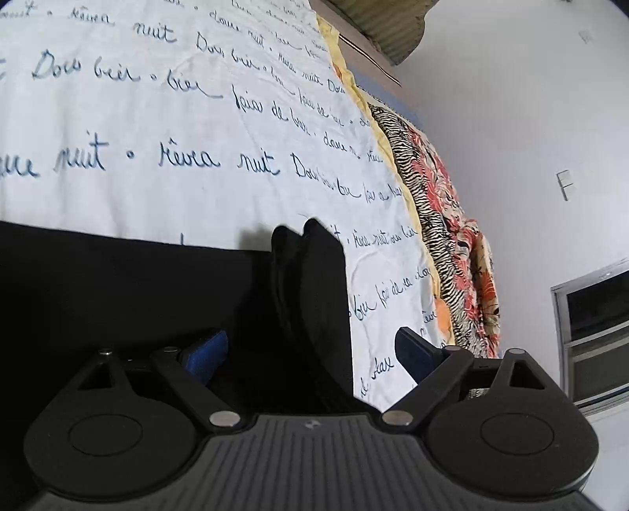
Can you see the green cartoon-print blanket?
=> No
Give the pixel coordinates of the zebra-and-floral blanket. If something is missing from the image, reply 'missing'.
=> x=444, y=219
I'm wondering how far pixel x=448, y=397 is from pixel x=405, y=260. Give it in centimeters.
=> 33.9 centimetres
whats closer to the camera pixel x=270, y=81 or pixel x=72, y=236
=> Pixel x=72, y=236
